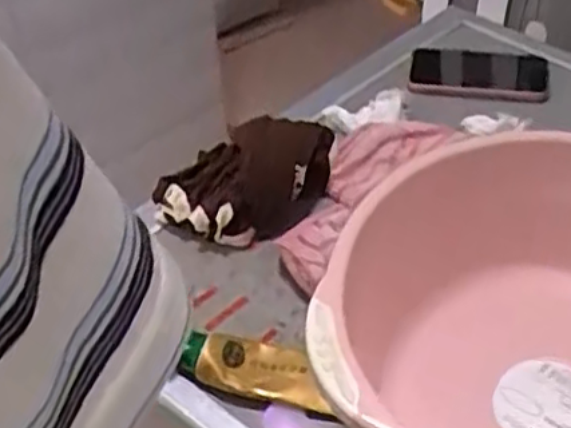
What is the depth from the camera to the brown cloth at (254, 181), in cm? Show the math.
Opposite edges: (180, 227), (327, 126)
Real span across the line of sight: about 15.4 cm
Span in the image = sqrt((327 - 180)^2 + (227 - 126)^2) = 178 px
Focal length: about 800 px
Distance = focal length * real span / span in the image = 800 * 15.4 / 178 = 69.2 cm
